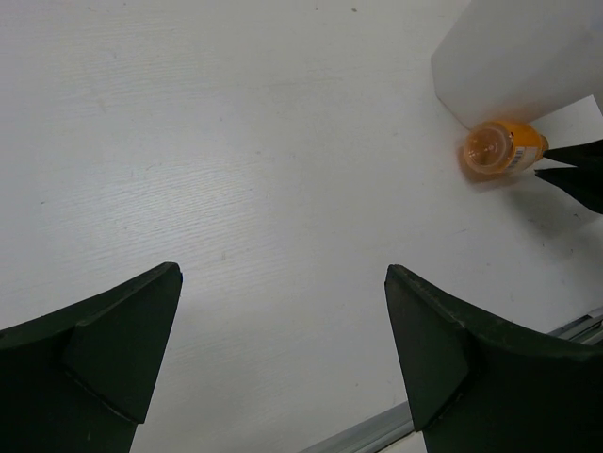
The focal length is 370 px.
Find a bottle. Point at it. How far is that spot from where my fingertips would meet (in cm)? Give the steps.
Where the fingertips would meet: pixel (281, 271), depth ~ 14.9 cm
Bottle: pixel (499, 146), depth ~ 43.5 cm
Forward = object depth - fingertip depth = 43.5 - 14.9 = 28.6 cm
Right of the fingertips ~ 24.9 cm
Down from the fingertips ~ -11.5 cm
Distance = sqrt(forward**2 + right**2 + down**2) = sqrt(28.6**2 + 24.9**2 + (-11.5)**2) = 39.6 cm
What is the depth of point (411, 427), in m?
0.388
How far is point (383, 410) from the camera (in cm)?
38.4
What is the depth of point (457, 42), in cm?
44.8
